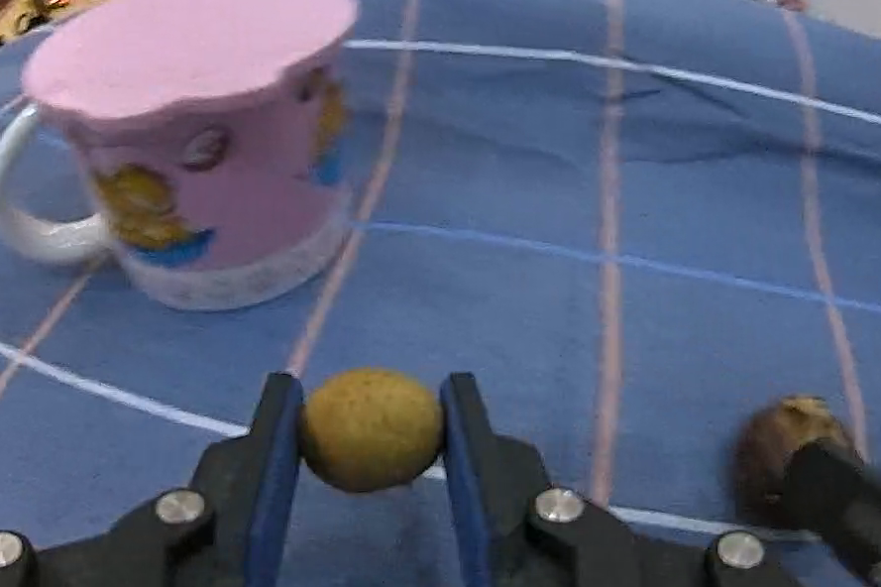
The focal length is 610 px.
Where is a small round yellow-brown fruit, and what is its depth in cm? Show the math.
Pixel: (373, 427)
Endpoints: (301, 430), (442, 430)
Size in pixels = 442 - 301 = 141 px
Physical size ≈ 2.5 cm
Distance = focal length · physical size / size in pixels = 610 · 2.5 / 141 = 10.8 cm
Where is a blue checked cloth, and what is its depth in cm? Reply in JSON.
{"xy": [653, 208], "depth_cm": 20.6}
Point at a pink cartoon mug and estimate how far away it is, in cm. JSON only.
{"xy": [196, 96], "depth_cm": 13.3}
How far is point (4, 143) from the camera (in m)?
0.162
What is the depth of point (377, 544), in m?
0.128
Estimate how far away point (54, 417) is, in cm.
15.6
